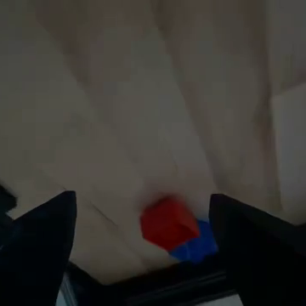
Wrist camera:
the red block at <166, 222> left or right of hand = right
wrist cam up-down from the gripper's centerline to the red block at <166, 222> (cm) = 6.1 down
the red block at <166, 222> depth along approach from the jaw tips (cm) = 7.7
